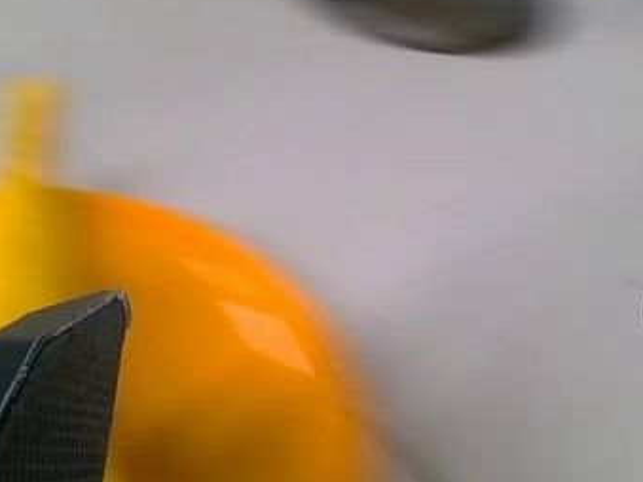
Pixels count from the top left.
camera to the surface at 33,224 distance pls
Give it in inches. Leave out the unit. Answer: 9.6
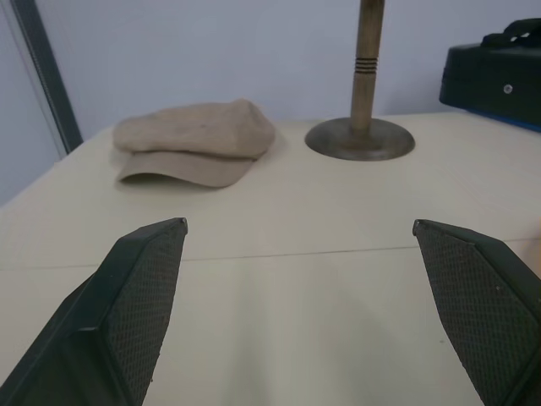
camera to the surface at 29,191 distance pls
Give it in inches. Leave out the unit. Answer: 15.2
